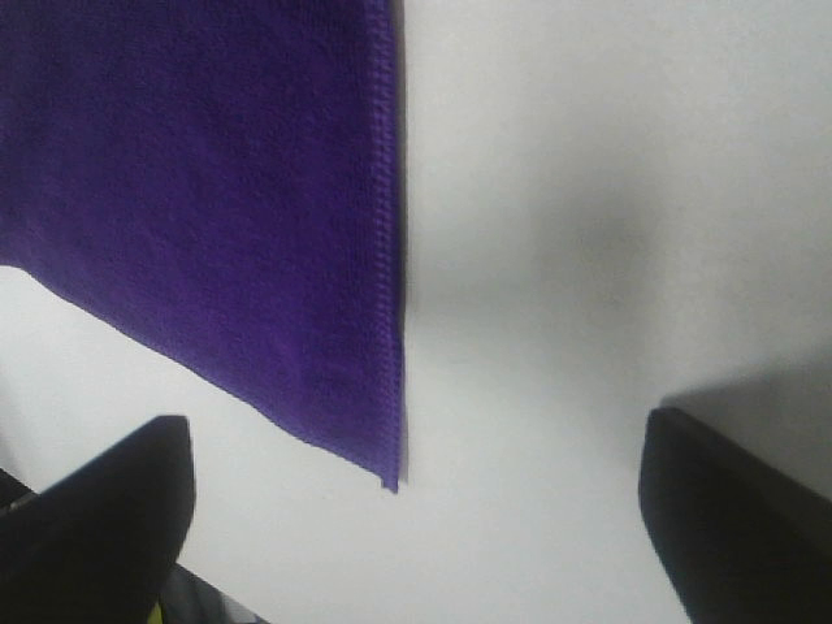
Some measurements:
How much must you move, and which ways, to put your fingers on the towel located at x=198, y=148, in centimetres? Left 5.2 cm; up 4.8 cm; forward 5.9 cm.
